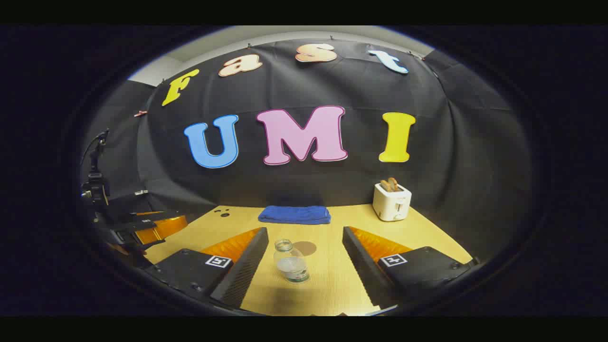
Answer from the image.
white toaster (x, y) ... 391,202
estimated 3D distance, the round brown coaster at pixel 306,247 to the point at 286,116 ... 23 in
